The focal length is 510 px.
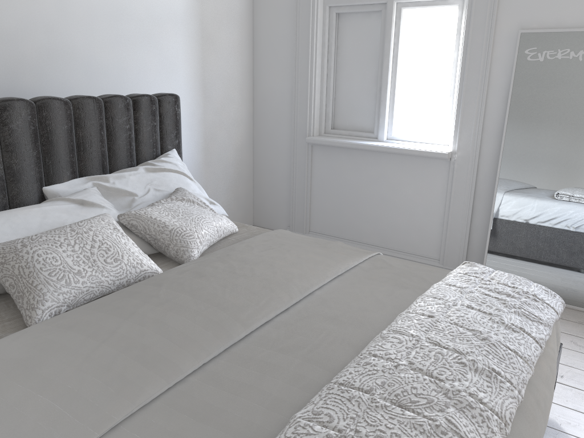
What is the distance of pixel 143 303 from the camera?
1545 mm

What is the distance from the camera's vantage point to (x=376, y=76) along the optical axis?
3626mm

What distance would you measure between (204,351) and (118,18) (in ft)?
7.75

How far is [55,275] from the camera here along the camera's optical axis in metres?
1.62

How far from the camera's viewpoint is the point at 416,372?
3.98 feet

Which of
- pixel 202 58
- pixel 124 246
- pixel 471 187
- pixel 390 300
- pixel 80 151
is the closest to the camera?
pixel 390 300

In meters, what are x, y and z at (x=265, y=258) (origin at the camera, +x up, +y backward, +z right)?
(-0.16, -1.93, -0.10)

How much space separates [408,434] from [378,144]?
2701 millimetres

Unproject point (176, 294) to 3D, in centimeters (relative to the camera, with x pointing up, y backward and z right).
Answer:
(-24, -159, -36)

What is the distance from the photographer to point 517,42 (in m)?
2.91

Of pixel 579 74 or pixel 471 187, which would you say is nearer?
pixel 579 74

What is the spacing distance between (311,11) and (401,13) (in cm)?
65

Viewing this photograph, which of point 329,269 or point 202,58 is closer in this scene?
point 329,269

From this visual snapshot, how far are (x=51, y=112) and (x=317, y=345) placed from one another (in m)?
1.60

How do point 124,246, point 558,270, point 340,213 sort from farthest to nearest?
point 340,213 > point 558,270 > point 124,246

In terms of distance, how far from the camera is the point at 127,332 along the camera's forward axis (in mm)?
1394

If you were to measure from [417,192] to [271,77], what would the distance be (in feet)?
4.80

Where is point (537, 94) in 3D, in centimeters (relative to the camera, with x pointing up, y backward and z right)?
(70, -289, 140)

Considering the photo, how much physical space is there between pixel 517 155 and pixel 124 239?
2301 millimetres

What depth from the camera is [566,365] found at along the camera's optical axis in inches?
93.0

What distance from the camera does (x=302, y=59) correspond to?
3746 mm

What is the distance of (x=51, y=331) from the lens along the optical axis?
1432 millimetres
